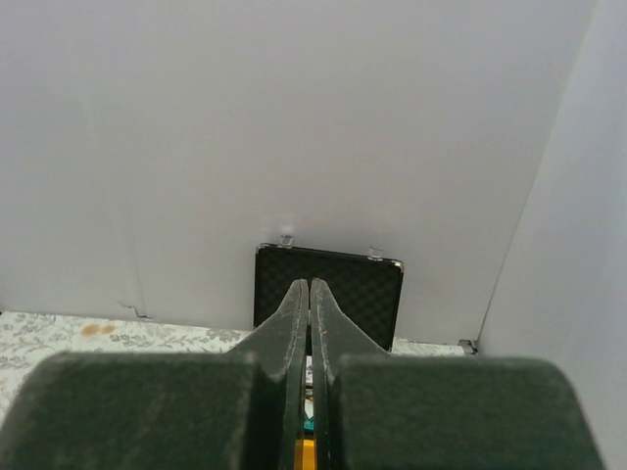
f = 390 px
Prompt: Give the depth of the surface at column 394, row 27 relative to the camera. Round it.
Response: Approximately 60 cm

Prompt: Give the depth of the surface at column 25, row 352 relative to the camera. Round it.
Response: Approximately 82 cm

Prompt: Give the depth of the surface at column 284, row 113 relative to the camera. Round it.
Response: Approximately 68 cm

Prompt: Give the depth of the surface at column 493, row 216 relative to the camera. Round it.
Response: Approximately 75 cm

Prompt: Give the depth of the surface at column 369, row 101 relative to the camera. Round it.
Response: Approximately 66 cm

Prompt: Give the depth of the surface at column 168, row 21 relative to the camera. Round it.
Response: Approximately 61 cm

